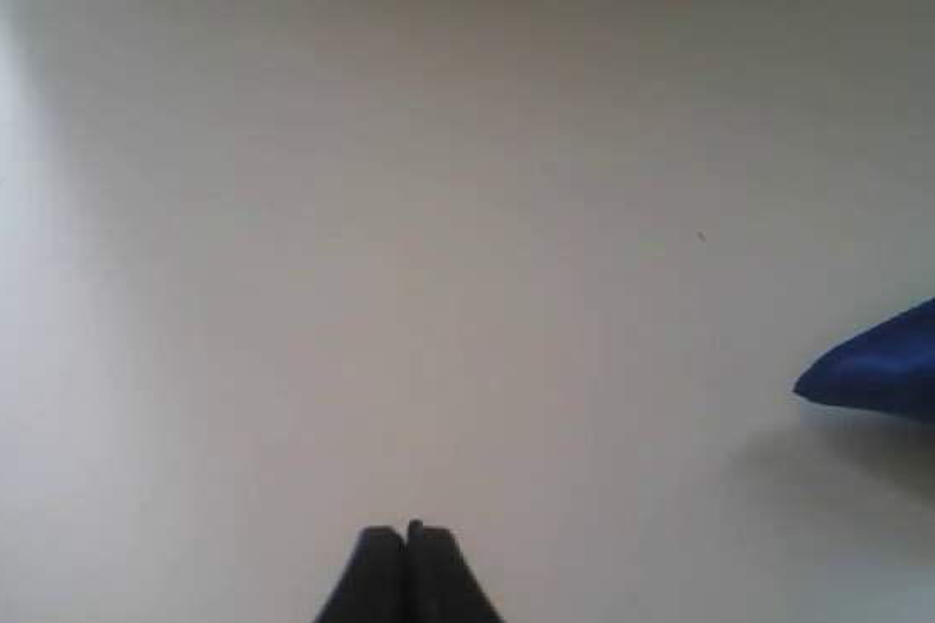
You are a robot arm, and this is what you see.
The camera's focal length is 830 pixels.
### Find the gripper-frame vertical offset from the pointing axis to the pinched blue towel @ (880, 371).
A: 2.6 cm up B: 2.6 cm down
B

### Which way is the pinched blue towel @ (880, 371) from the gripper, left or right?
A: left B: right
B

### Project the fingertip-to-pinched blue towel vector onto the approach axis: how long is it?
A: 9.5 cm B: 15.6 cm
B

